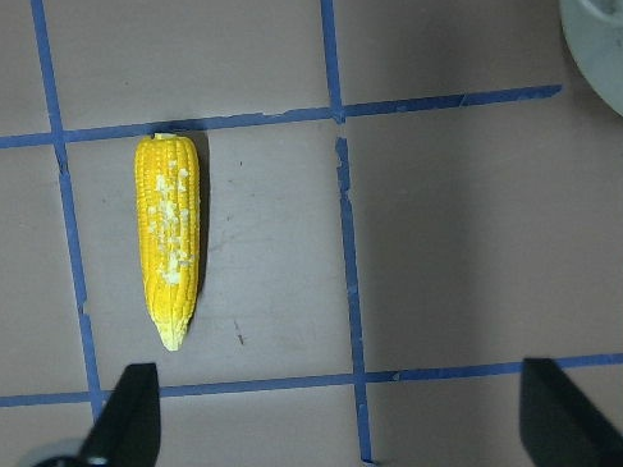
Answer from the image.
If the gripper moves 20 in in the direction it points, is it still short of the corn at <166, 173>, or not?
no

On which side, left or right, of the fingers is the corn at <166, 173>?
Left, judging by the image.

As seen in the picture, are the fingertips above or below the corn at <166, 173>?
In the picture, the fingertips are below the corn at <166, 173>.

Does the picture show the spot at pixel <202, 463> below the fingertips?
Yes.

